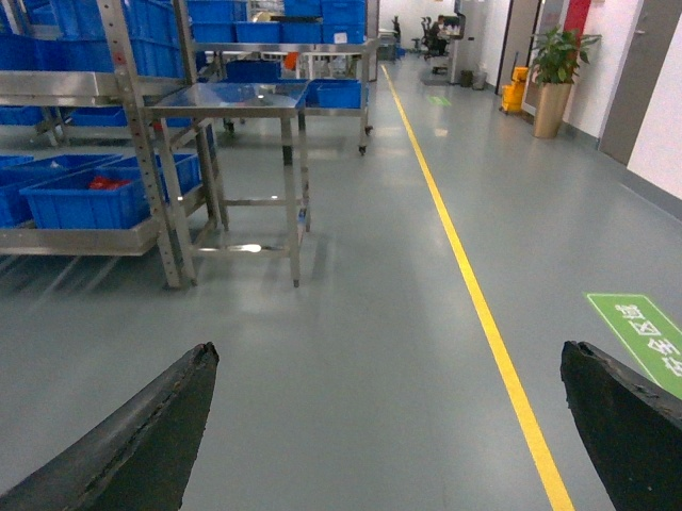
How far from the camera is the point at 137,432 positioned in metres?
0.07

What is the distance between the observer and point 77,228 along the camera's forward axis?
1607 millimetres

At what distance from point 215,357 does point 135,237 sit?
1.70 meters

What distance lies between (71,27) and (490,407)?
2125mm

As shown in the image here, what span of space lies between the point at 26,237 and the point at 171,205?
53.1 cm

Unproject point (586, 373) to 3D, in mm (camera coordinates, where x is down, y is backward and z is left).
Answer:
(23, -92, -51)

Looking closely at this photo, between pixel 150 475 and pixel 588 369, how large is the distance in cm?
8.8

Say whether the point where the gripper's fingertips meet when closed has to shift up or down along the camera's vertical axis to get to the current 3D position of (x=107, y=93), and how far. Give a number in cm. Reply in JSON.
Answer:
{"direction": "up", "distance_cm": 59.0}

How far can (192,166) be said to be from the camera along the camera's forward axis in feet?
7.70

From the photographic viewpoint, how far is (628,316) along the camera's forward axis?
1.77 metres

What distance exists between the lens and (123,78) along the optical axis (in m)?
1.44

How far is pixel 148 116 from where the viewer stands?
1.54 m

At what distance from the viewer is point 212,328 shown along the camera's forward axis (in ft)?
5.50

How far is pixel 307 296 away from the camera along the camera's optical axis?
1.88m

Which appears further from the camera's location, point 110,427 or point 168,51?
point 168,51

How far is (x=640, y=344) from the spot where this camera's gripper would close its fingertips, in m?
1.89

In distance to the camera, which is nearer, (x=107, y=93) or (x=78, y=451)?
(x=78, y=451)

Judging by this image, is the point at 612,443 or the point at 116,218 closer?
the point at 612,443

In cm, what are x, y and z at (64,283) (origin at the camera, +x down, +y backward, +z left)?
(8.4, -195.2, 130.3)

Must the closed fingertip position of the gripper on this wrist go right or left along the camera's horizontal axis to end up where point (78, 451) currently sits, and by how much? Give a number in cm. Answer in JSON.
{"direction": "left", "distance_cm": 5.1}

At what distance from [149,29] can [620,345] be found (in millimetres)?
2280

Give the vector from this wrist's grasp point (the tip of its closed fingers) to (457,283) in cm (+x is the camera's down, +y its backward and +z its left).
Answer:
(6.2, -187.9, -49.3)

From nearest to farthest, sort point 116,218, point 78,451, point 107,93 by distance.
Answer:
1. point 78,451
2. point 107,93
3. point 116,218

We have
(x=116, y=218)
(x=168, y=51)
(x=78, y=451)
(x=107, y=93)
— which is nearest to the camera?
(x=78, y=451)

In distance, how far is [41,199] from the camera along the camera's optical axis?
61.27 inches

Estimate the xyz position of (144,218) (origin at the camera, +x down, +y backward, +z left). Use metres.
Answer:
(-0.193, -1.764, 0.845)

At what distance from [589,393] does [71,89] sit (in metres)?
1.65
